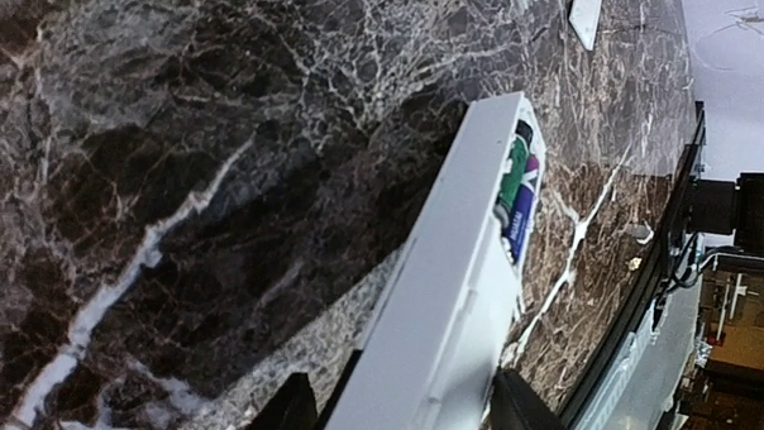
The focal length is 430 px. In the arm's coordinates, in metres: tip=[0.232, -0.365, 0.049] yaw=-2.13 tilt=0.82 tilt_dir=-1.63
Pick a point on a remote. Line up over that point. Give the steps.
Remote: pixel (443, 300)
Going straight down, the gripper lands at: (404, 391)
Gap right in the picture: about 0.004 m
Gap up in the picture: about 0.025 m
Picture right, in the arm's axes = (cos(yaw), sin(yaw)) = (cos(-2.13), sin(-2.13)) = (-0.531, -0.848)
Picture up, in the arm's axes = (-sin(yaw), cos(yaw)) = (0.848, -0.531)
Move = gap right * picture right + gap up * picture up = 0.004 * (-0.531, -0.848) + 0.025 * (0.848, -0.531) = (0.019, -0.017) m
Goal = tip + move = (0.232, -0.365) + (0.019, -0.017) = (0.251, -0.382) m
Length of the move = sqrt(0.019^2 + (-0.017)^2) = 0.025 m
Lined up before the move (within 0.02 m)? 0.025 >= 0.02, so no
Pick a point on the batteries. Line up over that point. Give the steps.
Batteries: pixel (511, 191)
Going straight down, the gripper lands at: (404, 391)
Gap right in the picture: about 0.045 m
Gap up in the picture: about 0.043 m
Picture right, in the arm's axes = (cos(yaw), sin(yaw)) = (cos(-2.13), sin(-2.13)) = (-0.531, -0.848)
Picture up, in the arm's axes = (-sin(yaw), cos(yaw)) = (0.848, -0.531)
Move = gap right * picture right + gap up * picture up = 0.045 * (-0.531, -0.848) + 0.043 * (0.848, -0.531) = (0.013, -0.061) m
Goal = tip + move = (0.232, -0.365) + (0.013, -0.061) = (0.245, -0.426) m
Length of the move = sqrt(0.013^2 + (-0.061)^2) = 0.062 m
Lined up before the move (within 0.02 m)? 0.062 >= 0.02, so no
